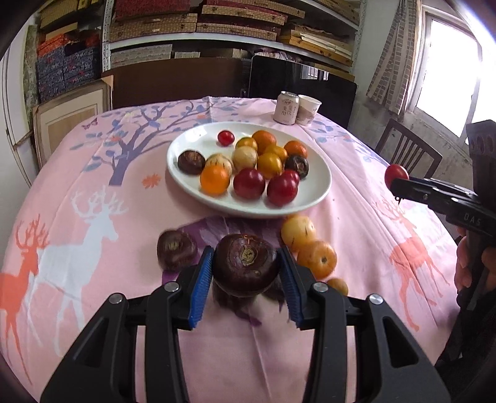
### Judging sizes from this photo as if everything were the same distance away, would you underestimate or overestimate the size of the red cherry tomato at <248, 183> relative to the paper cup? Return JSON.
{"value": "overestimate"}

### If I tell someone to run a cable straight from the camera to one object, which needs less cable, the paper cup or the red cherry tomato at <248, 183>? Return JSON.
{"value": "the red cherry tomato"}

